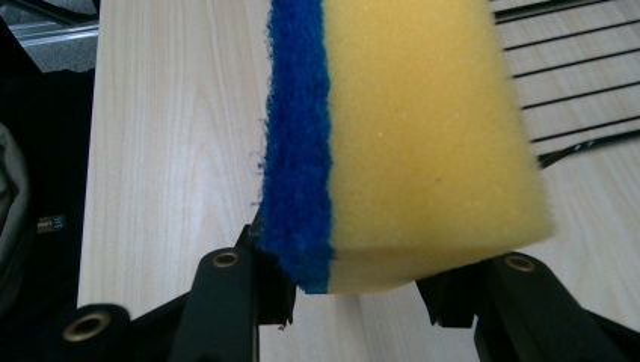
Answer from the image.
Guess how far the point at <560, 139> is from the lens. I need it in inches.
approximately 7 inches
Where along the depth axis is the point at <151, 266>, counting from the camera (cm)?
approximately 17 centimeters
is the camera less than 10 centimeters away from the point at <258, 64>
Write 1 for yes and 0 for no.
0
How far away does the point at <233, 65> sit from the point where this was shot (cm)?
approximately 22 centimeters
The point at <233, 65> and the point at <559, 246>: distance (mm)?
approximately 217 millimeters
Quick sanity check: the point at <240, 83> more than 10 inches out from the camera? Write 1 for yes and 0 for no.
0
